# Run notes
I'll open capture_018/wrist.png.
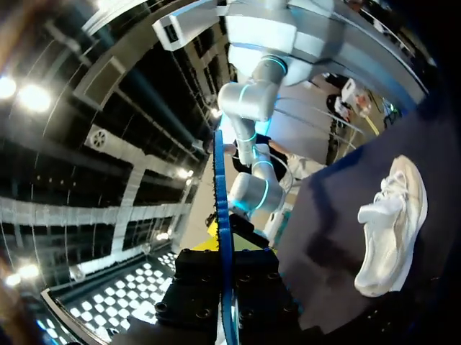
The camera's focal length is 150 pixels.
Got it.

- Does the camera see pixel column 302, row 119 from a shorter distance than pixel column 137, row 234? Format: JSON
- {"estimate": true}
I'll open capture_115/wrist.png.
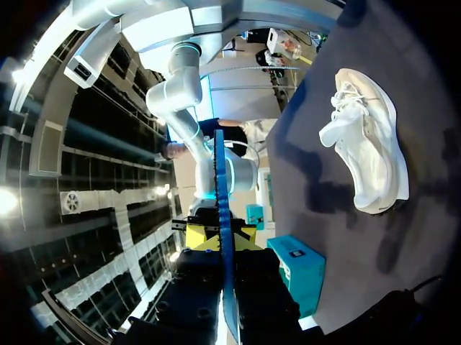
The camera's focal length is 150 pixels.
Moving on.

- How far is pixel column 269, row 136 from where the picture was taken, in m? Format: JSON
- {"estimate_m": 0.99}
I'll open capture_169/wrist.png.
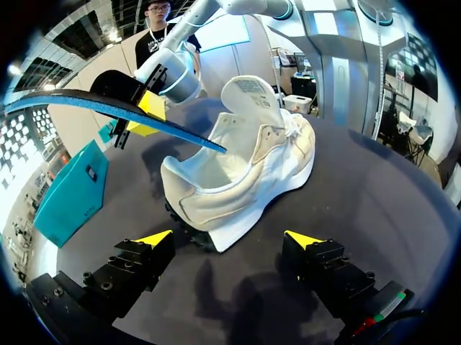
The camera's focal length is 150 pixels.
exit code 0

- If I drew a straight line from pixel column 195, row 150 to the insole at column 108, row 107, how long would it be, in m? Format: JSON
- {"estimate_m": 0.33}
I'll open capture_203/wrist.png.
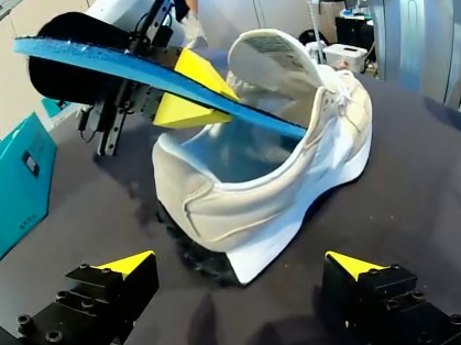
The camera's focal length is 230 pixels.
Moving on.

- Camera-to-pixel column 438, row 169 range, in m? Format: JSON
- {"estimate_m": 0.19}
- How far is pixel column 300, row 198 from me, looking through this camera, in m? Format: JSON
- {"estimate_m": 0.18}
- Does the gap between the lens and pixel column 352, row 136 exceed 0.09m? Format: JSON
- {"estimate": true}
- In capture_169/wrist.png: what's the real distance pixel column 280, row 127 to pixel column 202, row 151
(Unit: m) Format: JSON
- {"estimate_m": 0.10}
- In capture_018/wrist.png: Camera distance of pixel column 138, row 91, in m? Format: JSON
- {"estimate_m": 2.87}
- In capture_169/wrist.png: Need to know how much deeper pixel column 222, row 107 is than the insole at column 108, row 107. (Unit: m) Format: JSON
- {"estimate_m": 0.54}
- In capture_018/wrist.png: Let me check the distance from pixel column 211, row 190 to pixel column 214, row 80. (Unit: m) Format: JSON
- {"estimate_m": 4.55}
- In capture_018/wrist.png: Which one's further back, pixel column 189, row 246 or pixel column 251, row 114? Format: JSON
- {"estimate": "pixel column 189, row 246"}
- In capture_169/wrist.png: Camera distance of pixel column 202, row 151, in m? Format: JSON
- {"estimate_m": 0.19}
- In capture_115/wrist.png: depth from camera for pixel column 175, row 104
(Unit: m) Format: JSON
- {"estimate_m": 0.42}
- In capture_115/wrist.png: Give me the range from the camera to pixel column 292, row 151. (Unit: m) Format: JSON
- {"estimate_m": 0.67}
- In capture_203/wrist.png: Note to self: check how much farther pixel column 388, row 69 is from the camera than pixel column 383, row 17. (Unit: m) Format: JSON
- {"estimate_m": 0.09}
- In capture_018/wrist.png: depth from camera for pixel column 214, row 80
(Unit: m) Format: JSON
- {"estimate_m": 4.89}
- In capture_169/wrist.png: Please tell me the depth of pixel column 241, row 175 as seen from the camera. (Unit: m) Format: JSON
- {"estimate_m": 0.14}
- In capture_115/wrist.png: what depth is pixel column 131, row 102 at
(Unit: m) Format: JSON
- {"estimate_m": 3.63}
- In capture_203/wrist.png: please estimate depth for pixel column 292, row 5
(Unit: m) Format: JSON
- {"estimate_m": 2.16}
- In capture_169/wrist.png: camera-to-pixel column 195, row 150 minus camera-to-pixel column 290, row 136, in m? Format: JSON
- {"estimate_m": 0.19}
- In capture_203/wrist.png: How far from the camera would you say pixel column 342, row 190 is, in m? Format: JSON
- {"estimate_m": 0.22}
